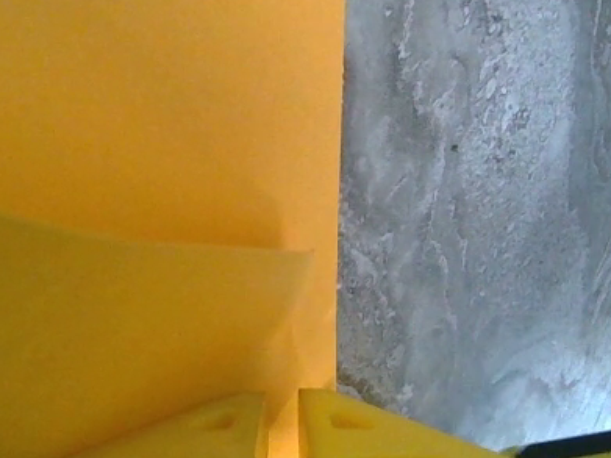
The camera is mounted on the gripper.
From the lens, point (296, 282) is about 9.3 centimetres away.
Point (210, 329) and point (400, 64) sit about 5.0 centimetres from each other.
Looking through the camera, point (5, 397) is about 6.1 centimetres away.
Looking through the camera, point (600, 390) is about 33.7 centimetres away.
